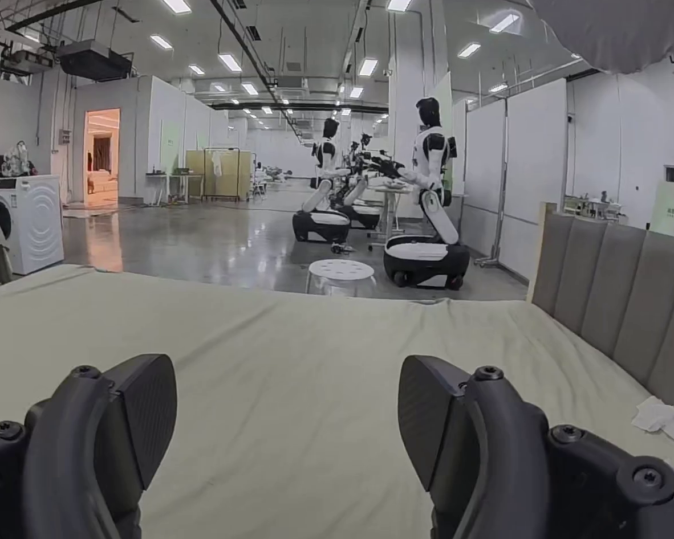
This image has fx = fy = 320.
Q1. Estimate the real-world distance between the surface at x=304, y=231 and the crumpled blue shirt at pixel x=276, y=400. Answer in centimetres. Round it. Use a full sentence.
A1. I can't answer that: there isn't a crumpled blue shirt in the photo.

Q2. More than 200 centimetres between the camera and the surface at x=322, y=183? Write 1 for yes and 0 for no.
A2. 1

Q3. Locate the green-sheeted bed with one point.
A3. x=275, y=349

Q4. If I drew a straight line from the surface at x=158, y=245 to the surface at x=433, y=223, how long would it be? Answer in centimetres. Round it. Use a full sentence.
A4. Measured in 3D, the distance from the surface at x=158, y=245 to the surface at x=433, y=223 is 300 centimetres.

